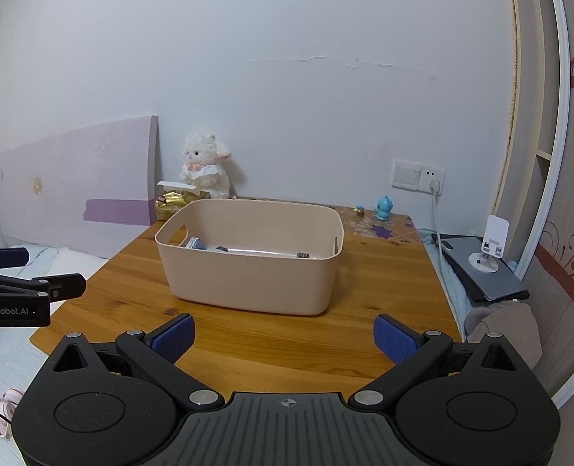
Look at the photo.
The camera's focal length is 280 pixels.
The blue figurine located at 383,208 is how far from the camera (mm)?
775 mm.
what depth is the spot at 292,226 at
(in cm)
55.9 cm.
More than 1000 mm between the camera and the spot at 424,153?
No.
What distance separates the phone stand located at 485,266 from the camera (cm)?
63.6 cm.
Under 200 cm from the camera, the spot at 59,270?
Yes.
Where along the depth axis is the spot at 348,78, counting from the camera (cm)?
70.0 cm.
